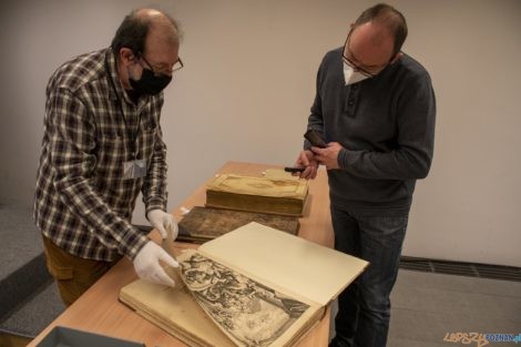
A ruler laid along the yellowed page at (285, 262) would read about 0.48m.
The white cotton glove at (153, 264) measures 0.10m across.
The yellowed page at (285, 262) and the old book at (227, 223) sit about 0.38m from each other.
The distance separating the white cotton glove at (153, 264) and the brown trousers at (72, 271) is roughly 0.46m.
